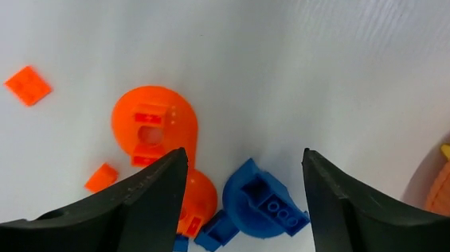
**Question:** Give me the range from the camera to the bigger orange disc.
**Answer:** Roughly 157 mm.

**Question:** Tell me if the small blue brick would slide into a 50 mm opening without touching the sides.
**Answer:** Yes.

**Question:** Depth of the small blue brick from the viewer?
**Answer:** Roughly 197 mm.

